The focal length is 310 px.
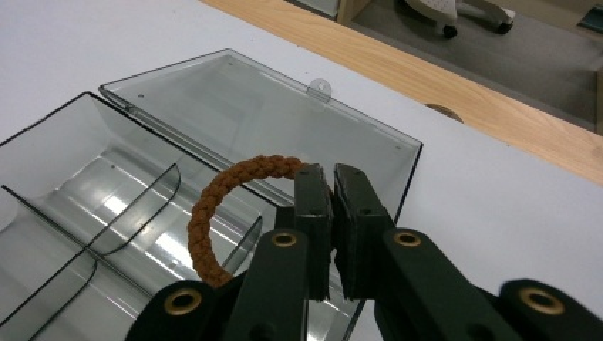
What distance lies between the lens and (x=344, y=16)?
4.779 ft

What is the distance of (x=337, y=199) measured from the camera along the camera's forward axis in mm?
92

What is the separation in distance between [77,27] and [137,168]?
6.89 inches

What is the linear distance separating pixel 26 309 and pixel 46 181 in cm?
7.5

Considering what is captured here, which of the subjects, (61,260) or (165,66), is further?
(165,66)

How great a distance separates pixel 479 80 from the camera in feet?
4.66

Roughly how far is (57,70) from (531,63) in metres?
1.96

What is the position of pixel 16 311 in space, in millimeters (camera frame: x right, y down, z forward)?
(-117, 58, 127)

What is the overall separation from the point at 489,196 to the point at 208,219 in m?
0.21

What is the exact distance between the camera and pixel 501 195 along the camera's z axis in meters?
0.22

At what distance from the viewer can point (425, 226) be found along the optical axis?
0.651 ft

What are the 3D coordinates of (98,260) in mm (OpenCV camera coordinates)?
(-102, 46, 155)

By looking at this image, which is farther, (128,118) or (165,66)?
(165,66)

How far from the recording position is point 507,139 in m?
0.29

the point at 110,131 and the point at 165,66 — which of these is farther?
the point at 165,66

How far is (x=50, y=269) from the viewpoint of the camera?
0.16 m

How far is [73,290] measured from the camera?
0.488 ft

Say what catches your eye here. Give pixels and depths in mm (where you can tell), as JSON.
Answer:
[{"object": "brown braided ring", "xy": [214, 213]}, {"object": "lid", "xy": [249, 107], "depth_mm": 240}, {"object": "clear box", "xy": [86, 213]}]
